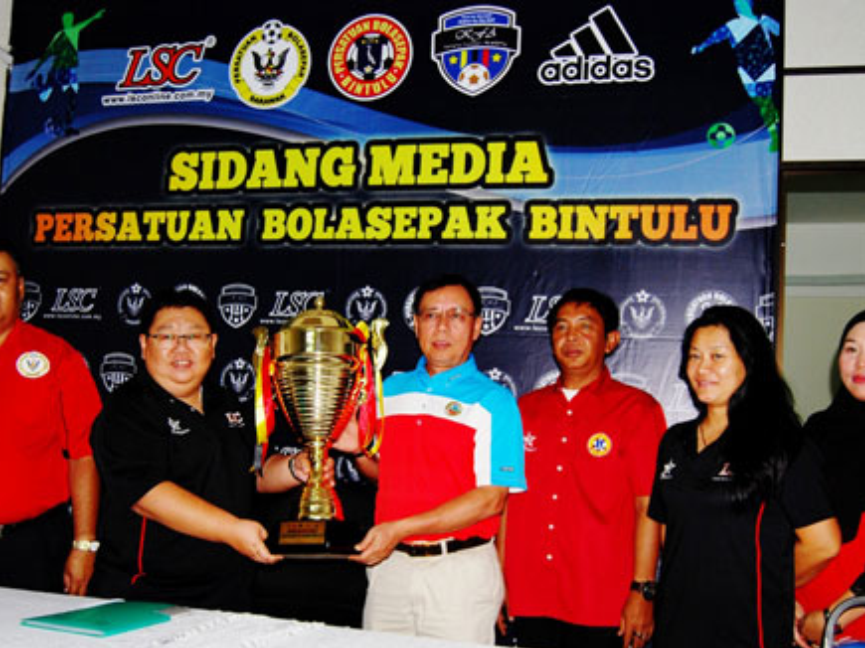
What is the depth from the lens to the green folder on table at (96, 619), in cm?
138.6
